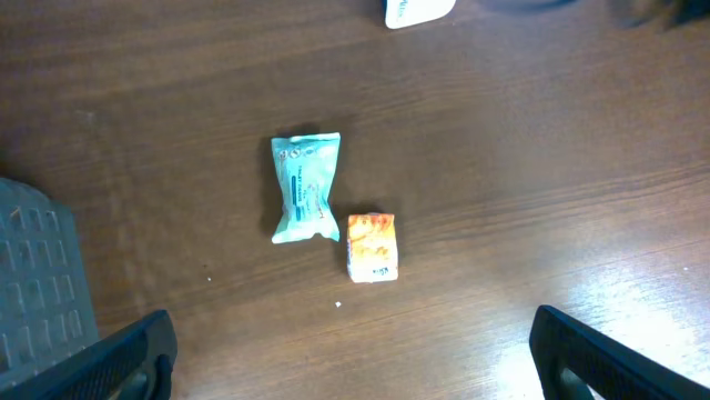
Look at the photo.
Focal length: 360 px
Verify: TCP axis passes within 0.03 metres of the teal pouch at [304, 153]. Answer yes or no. no
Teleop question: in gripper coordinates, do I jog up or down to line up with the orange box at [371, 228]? down
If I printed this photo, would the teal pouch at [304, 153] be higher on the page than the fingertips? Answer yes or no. yes
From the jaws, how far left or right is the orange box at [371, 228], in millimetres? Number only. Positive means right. 16
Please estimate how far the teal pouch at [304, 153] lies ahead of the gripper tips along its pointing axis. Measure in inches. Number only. 12.0
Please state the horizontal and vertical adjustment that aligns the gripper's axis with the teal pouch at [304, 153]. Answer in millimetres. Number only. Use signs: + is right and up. -57, -55
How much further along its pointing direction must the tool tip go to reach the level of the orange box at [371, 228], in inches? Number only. 11.0
